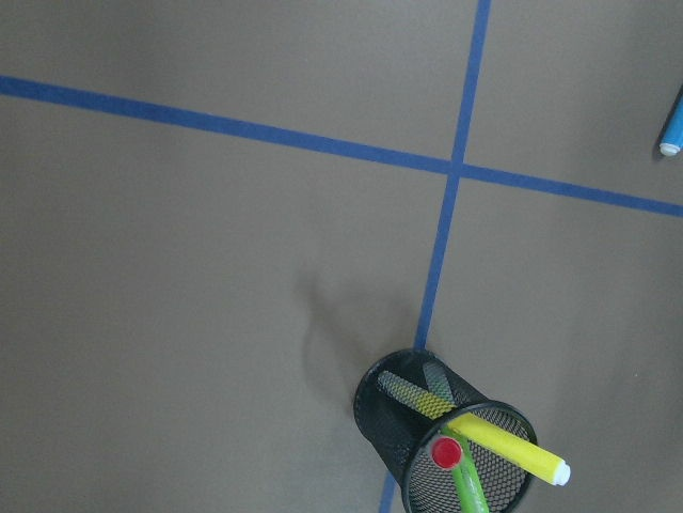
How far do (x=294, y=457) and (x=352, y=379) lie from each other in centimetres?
7.1

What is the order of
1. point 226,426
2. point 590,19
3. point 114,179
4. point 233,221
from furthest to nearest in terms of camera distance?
point 590,19
point 226,426
point 233,221
point 114,179

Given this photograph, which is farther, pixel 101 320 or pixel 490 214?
pixel 490 214

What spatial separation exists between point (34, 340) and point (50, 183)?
9.4 centimetres

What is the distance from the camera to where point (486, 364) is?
39.7cm

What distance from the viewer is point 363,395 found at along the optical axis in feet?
1.19

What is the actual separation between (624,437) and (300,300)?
345 mm

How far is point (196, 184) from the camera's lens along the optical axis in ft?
1.00

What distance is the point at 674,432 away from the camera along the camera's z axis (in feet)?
1.58

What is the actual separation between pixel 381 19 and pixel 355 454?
30.9 centimetres

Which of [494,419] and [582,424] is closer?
[494,419]

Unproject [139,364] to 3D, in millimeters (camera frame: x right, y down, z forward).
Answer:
(-129, 68, 315)

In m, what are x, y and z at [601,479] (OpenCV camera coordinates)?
(0.243, 0.207, 0.462)

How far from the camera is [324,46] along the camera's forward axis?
0.31 meters

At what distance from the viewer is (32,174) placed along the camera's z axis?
27.8 centimetres

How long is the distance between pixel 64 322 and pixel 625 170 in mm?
426

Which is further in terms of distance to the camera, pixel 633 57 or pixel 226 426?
pixel 633 57

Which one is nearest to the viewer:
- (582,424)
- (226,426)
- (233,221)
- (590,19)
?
(233,221)

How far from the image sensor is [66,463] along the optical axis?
0.31 metres

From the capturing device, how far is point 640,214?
41.6cm

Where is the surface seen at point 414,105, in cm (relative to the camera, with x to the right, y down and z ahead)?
(5.0, -10.5, 33.8)

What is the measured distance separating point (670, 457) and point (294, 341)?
41.0 centimetres

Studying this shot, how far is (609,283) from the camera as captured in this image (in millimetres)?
420
